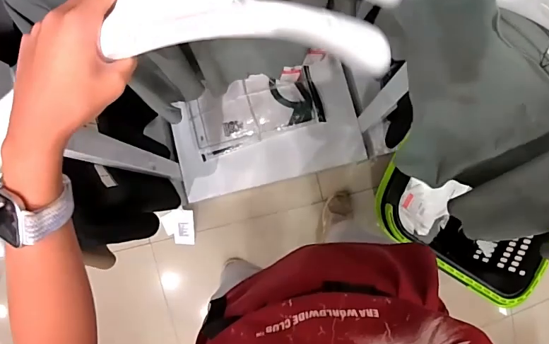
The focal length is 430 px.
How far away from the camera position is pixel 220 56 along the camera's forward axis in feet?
2.796

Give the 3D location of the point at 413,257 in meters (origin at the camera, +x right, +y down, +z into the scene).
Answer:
(0.181, 0.110, 0.535)

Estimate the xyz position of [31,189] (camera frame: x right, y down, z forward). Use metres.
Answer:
(-0.165, 0.012, 0.261)

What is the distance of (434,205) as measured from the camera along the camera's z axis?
4.107ft

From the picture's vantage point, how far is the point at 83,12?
0.832ft

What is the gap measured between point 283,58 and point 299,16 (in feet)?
2.150

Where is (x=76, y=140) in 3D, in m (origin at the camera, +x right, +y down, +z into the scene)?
(-0.696, -0.112, 1.409)

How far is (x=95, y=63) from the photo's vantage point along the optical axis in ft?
0.883

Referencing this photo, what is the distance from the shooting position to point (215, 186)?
1.393 metres

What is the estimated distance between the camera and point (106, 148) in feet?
4.568

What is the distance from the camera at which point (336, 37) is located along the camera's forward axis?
1.246ft

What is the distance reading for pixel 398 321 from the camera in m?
0.366

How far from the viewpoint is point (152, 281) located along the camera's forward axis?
4.576 feet
